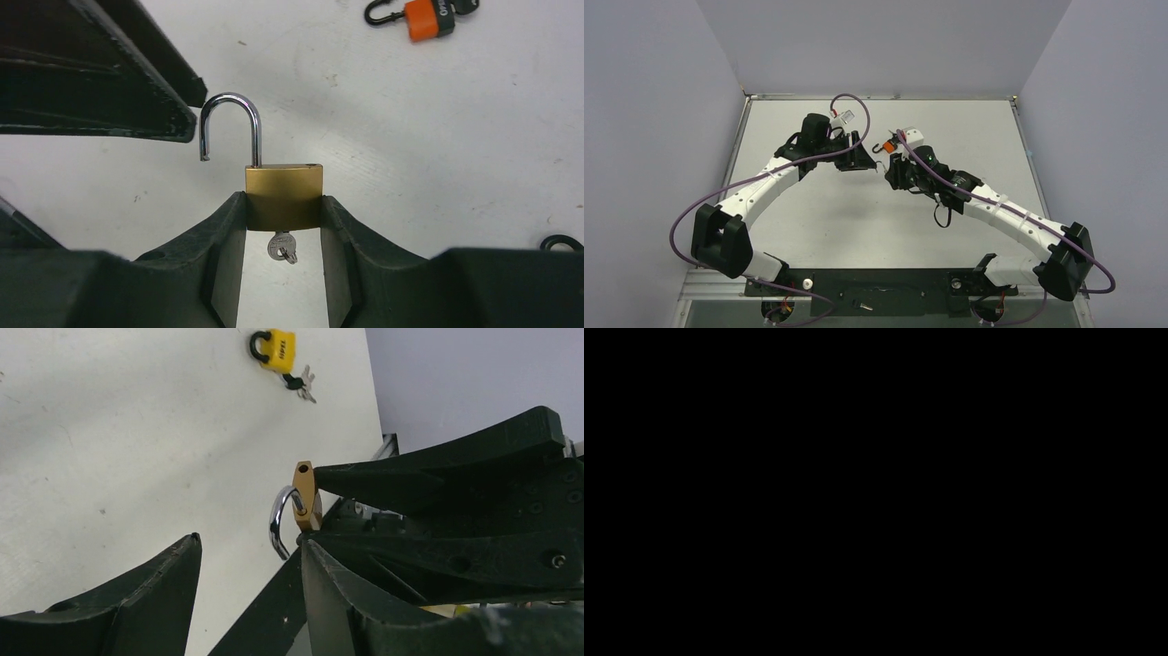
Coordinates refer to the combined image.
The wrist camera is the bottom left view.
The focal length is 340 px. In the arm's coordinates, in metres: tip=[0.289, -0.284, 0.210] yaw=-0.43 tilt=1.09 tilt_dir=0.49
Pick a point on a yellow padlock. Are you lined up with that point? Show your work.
Yellow padlock: pixel (275, 351)
Where the gripper would land if lowered straight down: (74, 508)
Gap right in the image ~ 0.224 m
Gap up in the image ~ 0.176 m
Image right, in the arm's axes = (cos(yaw), sin(yaw)) = (cos(-0.43), sin(-0.43)) = (0.909, -0.417)
Image up, in the arm's axes = (-sin(yaw), cos(yaw)) = (0.417, 0.909)
Move = gap right * image right + gap up * image up = 0.224 * (0.909, -0.417) + 0.176 * (0.417, 0.909) = (0.277, 0.067) m
Goal = tip + move = (0.289, -0.284) + (0.277, 0.067) = (0.566, -0.217) m
Length of the move = sqrt(0.277**2 + 0.067**2) = 0.285 m
Lined up (within 0.02 m)? 0.285 >= 0.02, so no
